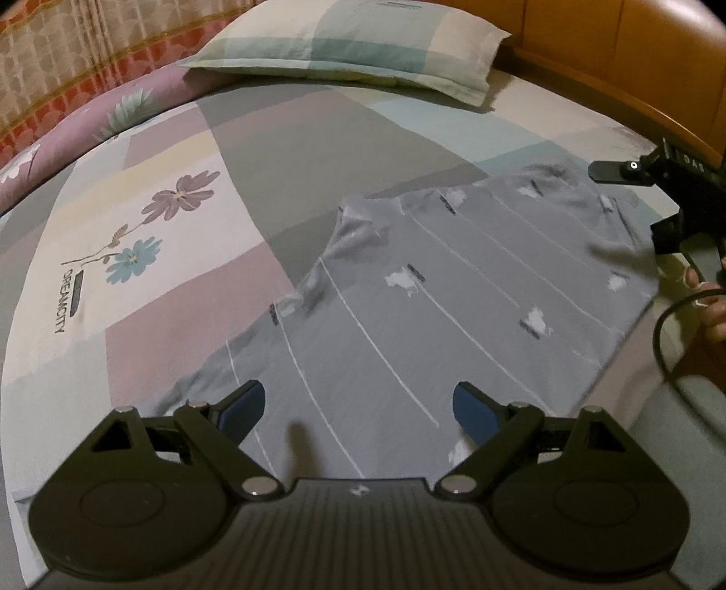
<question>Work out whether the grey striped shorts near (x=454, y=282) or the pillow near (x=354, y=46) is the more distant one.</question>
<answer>pillow</answer>
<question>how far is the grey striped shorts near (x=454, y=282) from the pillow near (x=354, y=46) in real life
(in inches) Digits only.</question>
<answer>20.4</answer>
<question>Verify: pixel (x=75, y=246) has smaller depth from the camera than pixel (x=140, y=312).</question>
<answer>no</answer>
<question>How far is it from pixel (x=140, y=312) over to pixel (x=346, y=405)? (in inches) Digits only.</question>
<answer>7.7</answer>
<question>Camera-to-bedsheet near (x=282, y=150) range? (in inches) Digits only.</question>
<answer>15.2</answer>
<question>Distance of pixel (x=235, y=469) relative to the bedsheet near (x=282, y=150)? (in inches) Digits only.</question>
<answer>15.9</answer>
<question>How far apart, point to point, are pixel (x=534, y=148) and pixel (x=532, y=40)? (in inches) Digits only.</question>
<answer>20.1</answer>
